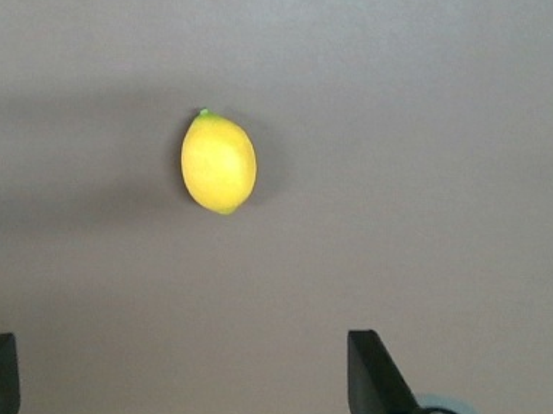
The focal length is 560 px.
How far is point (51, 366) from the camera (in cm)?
56.0
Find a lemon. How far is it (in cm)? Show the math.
Pixel: (219, 157)
Edges: (198, 202), (237, 126)
Apparent span = √((237 − 198)² + (202 − 126)²) = 85 px
Actual span ≈ 7.4 cm
Distance from the camera = focal length × actual span ÷ apparent span = 560 × 7.4 ÷ 85 = 48.8 cm
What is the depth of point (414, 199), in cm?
52.9
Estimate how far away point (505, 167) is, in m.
0.523
